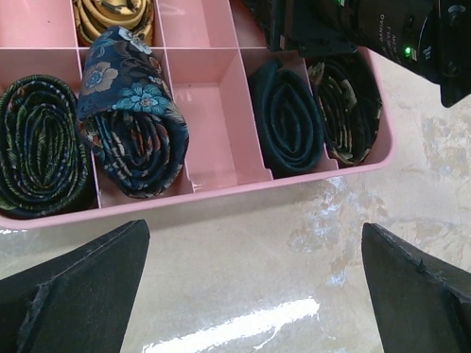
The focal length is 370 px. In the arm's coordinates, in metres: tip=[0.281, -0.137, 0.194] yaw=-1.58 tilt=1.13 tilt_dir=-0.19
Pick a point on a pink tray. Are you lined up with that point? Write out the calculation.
Pink tray: at (20, 33)
Spot straight below the gripper: (182, 249)
Offset right in the picture ≈ -0.143 m
Offset up in the picture ≈ 0.168 m
Picture right, in the arm's axes = (cos(yaw), sin(yaw)) = (cos(-1.58), sin(-1.58)) = (-0.009, -1.000)
Picture up, in the arm's axes = (-sin(yaw), cos(yaw)) = (1.000, -0.009)
Move = offset right · picture right + offset up · picture up = -0.143 · (-0.009, -1.000) + 0.168 · (1.000, -0.009) = (0.169, 0.141) m
Target = tip + move = (0.281, -0.137) + (0.169, 0.141) = (0.450, 0.004) m
Length of the move = √(0.169² + 0.141²) = 0.220 m
Lined up (within 0.02 m)? 0.220 ≥ 0.02, so no
